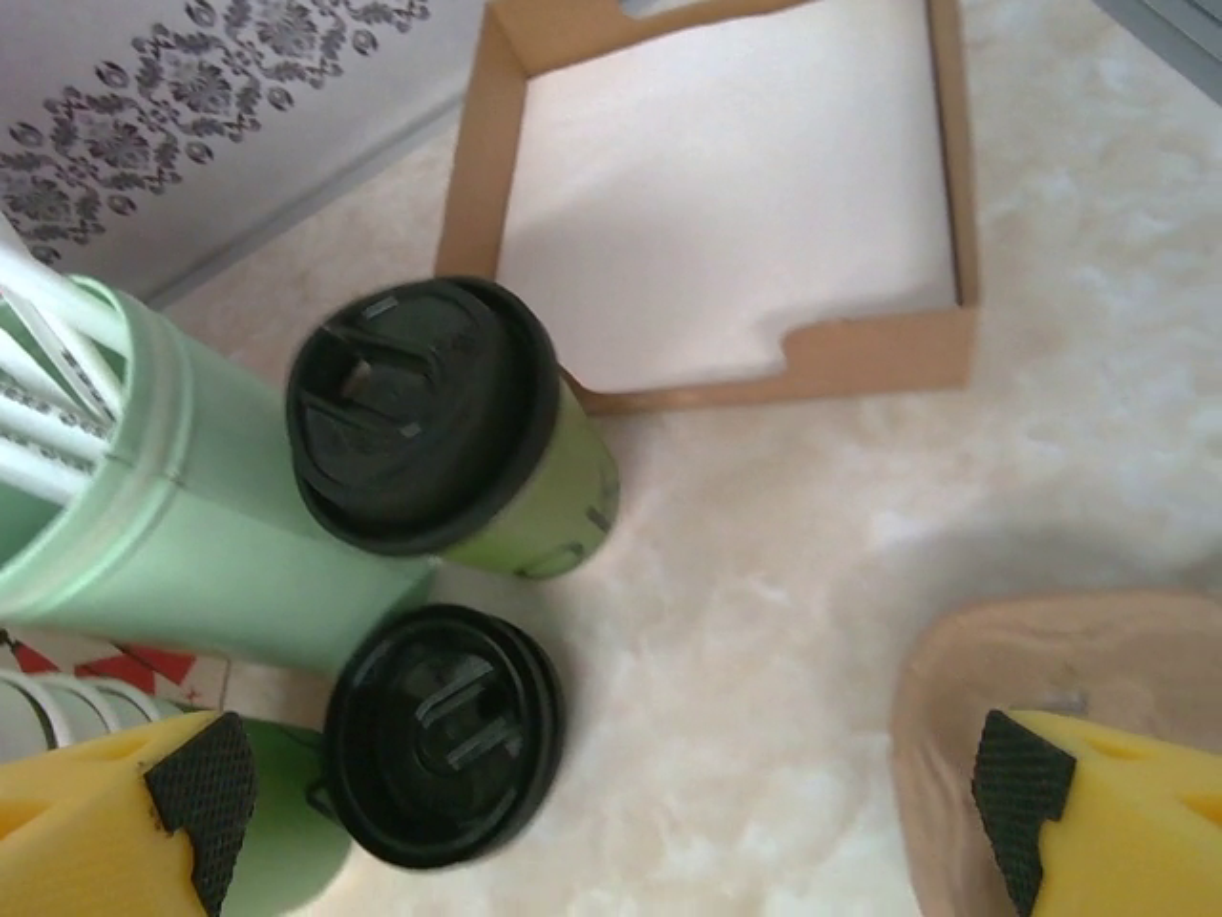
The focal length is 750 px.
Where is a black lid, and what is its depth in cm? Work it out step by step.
Position in the image: (443, 736)
Endpoints: (442, 606), (442, 866)
Span in pixels = 866 - 606 = 260 px
Actual span: about 8.7 cm
Distance = focal length * actual span / span in pixels = 750 * 8.7 / 260 = 25.1 cm
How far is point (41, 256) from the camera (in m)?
0.46
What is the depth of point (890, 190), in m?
0.31
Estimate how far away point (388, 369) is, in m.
0.22
